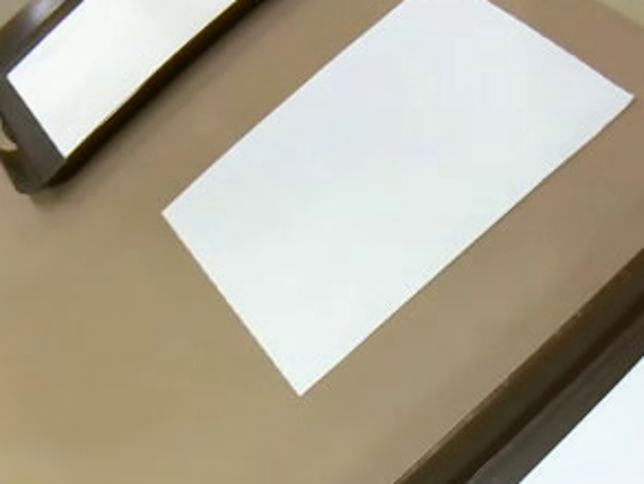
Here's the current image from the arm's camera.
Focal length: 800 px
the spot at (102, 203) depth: 25.9 inches
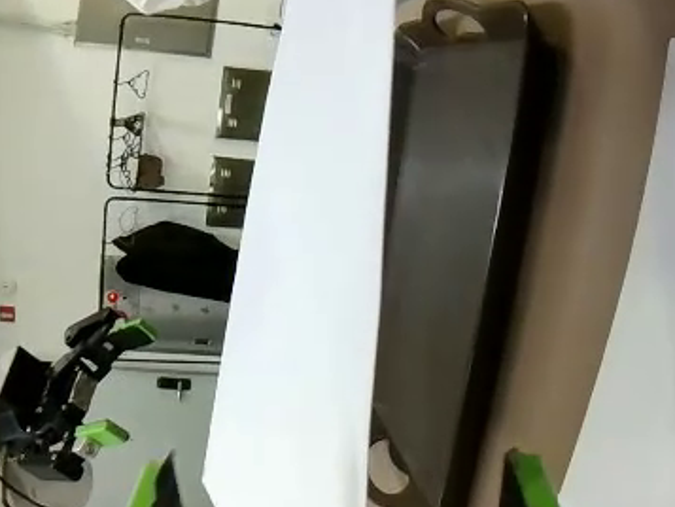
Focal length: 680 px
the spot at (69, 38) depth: 149.2 inches
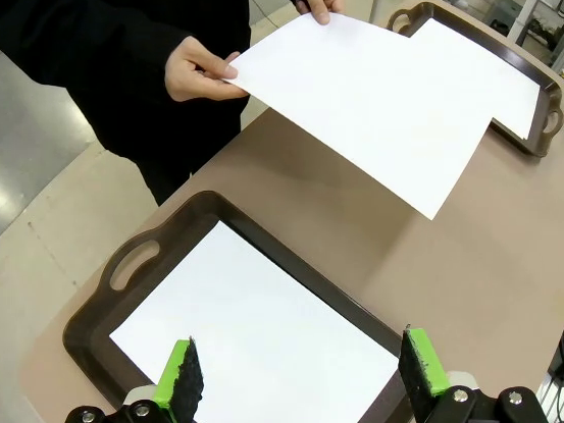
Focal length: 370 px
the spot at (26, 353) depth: 45.4 inches
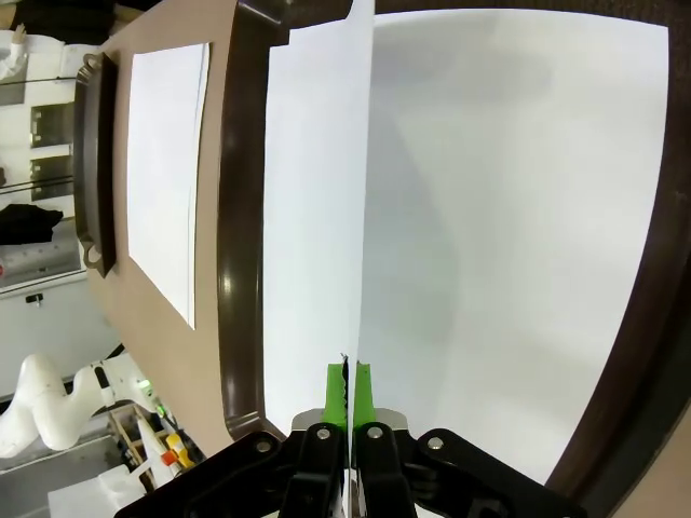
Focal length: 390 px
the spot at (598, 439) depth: 5.4 inches
